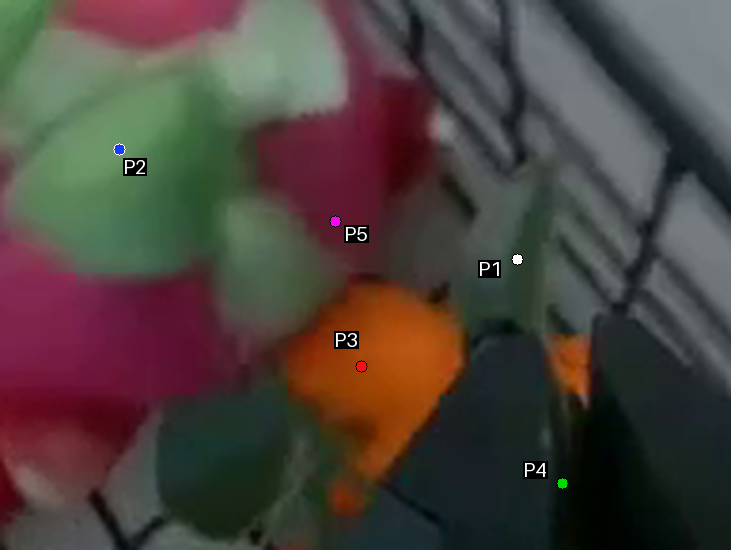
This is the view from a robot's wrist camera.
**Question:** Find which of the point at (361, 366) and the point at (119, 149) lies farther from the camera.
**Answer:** the point at (361, 366)

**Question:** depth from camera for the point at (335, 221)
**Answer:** approximately 160 millimetres

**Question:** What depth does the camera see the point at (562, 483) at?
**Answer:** approximately 78 millimetres

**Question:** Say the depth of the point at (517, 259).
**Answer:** approximately 163 millimetres

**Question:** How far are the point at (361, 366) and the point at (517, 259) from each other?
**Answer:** approximately 25 millimetres

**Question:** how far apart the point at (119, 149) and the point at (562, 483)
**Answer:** approximately 75 millimetres

